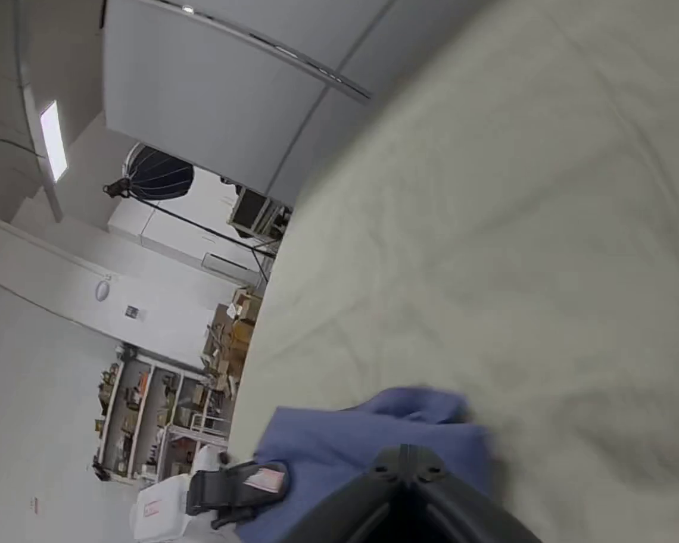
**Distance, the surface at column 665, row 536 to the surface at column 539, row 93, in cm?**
35.4

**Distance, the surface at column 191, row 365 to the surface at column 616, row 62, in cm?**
584.6

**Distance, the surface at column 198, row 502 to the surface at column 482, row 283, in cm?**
31.4

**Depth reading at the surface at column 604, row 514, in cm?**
9.8

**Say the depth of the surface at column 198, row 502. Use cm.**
24.6

